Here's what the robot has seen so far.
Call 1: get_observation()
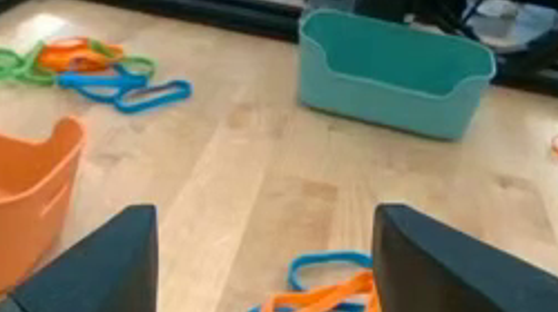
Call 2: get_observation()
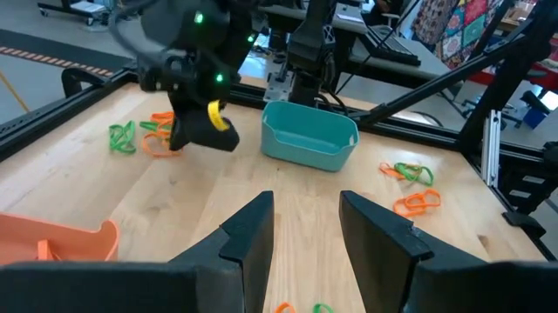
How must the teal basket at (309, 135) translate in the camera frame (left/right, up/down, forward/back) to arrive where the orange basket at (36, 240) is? left by 10.6 inches; down by 4.6 inches; back by 10.3 inches
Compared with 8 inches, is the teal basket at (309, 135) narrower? yes
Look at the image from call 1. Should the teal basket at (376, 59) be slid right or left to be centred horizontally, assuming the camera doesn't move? left
